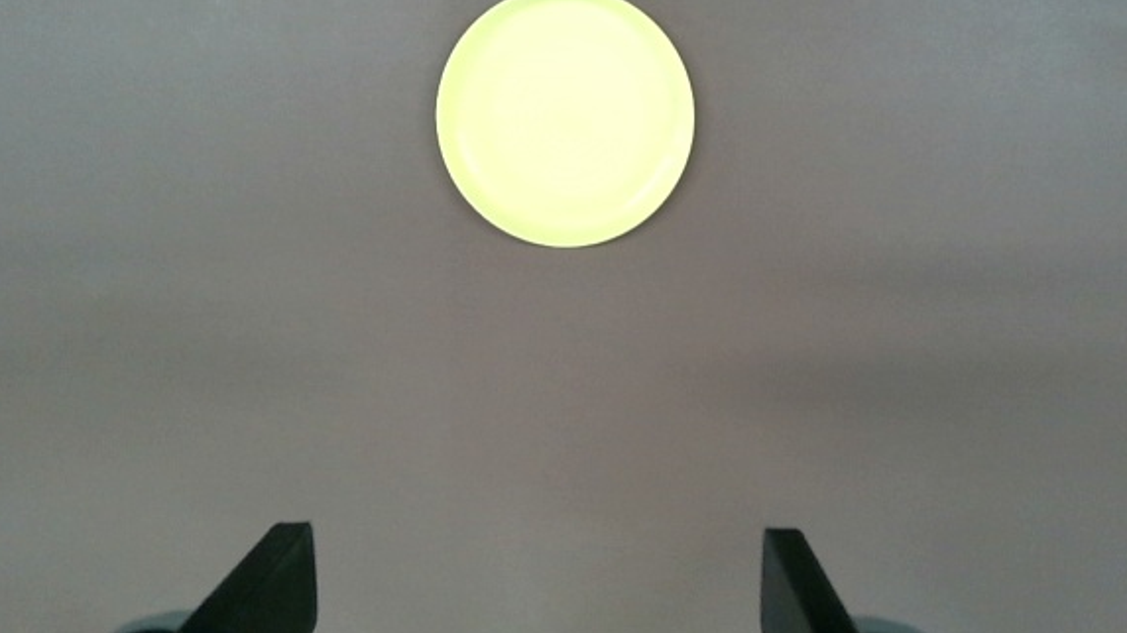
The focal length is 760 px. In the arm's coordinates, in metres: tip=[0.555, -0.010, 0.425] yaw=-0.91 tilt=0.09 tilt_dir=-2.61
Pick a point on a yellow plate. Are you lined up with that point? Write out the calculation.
Yellow plate: at (567, 113)
Where the gripper would land: (583, 235)
Error right in the picture ≈ -0.010 m
Error up in the picture ≈ 0.091 m
Picture right, in the arm's axes = (cos(yaw), sin(yaw)) = (cos(-0.91), sin(-0.91)) = (0.614, -0.790)
Picture up, in the arm's axes = (-sin(yaw), cos(yaw)) = (0.790, 0.614)
Move = error right × picture right + error up × picture up = -0.010 × (0.614, -0.790) + 0.091 × (0.790, 0.614) = (0.066, 0.064) m
Target = tip + move = (0.555, -0.010) + (0.066, 0.064) = (0.621, 0.054) m
Distance to move = √(0.066² + 0.064²) = 0.092 m
Lined up (within 0.02 m)? 0.092 ≥ 0.02, so no
